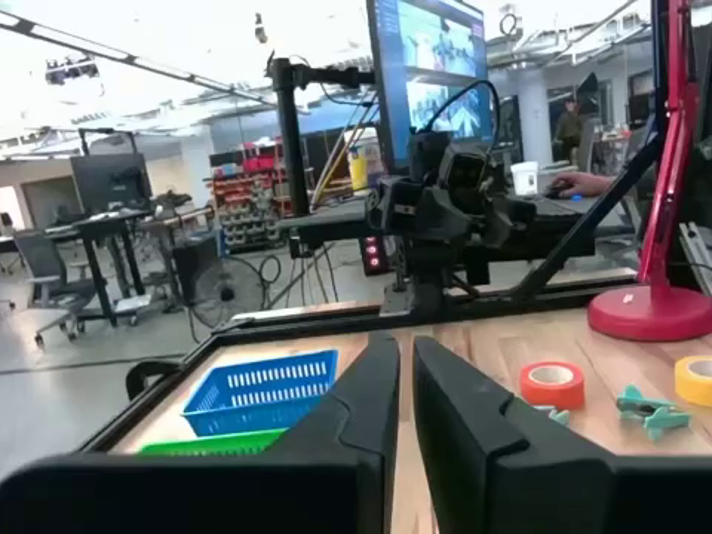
Query: how far do my fingers have to go to hit the red tape roll, each way
A: 7.5in to the left; 8.7in down; 13.3in forward B: 7.5in to the right; 8.7in up; 13.3in forward C: 7.5in to the left; 8.7in up; 13.3in forward D: 7.5in to the right; 8.7in down; 13.3in forward
Result: D: 7.5in to the right; 8.7in down; 13.3in forward
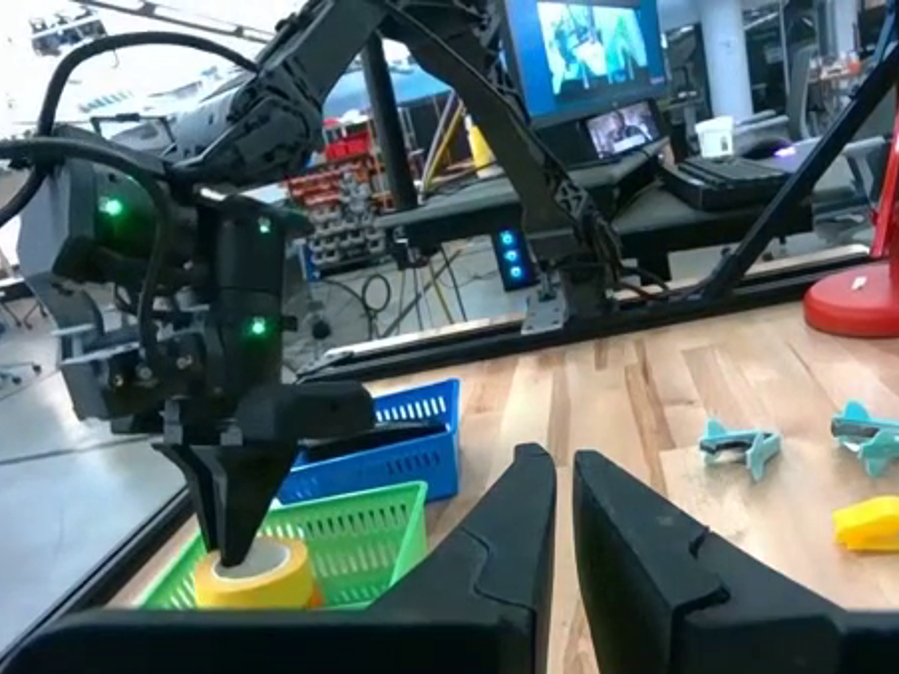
Query: how far do my fingers have to go to hit the small yellow block, each way
A: 7.2in to the left; 5.4in down; 7.4in forward B: 7.2in to the left; 5.4in up; 7.4in forward C: 7.2in to the right; 5.4in down; 7.4in forward D: 7.2in to the right; 5.4in up; 7.4in forward
Result: C: 7.2in to the right; 5.4in down; 7.4in forward
